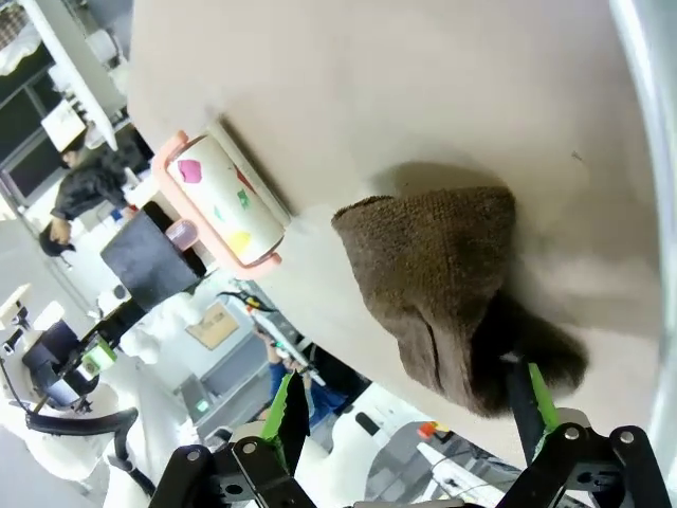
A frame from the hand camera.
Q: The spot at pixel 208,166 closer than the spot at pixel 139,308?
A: Yes
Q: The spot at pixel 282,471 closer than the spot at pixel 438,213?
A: Yes
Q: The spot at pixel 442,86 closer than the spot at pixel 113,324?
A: Yes
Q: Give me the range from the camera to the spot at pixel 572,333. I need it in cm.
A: 15.0 cm
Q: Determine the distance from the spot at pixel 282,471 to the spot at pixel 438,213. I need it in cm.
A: 9.8 cm
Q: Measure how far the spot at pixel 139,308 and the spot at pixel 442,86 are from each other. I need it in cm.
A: 33.8 cm
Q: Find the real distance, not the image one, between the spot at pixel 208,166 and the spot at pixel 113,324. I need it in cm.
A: 19.8 cm
